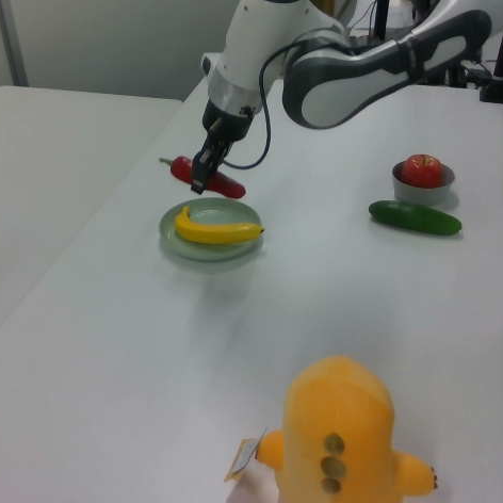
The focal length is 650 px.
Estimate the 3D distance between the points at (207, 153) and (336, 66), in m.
0.257
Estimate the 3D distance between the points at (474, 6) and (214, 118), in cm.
37.0
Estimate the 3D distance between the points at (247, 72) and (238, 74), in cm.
1.4
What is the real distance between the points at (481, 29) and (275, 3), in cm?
25.0
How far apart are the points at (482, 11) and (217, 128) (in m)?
0.378
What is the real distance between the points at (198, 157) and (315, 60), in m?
0.243
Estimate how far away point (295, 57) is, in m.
0.863
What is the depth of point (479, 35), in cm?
79.0
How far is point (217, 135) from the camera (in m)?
0.990
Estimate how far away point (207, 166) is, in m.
1.001
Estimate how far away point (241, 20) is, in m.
0.862
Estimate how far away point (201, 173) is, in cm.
102.0
